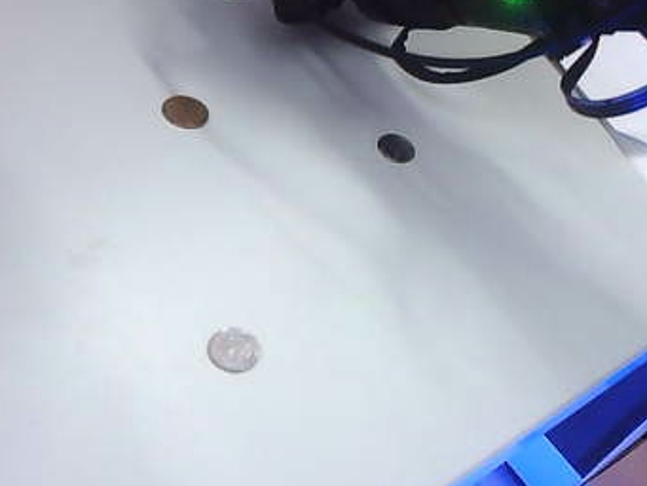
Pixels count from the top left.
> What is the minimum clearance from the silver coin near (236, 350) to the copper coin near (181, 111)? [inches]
about 4.3 inches
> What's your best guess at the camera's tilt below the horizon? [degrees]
about 48 deg
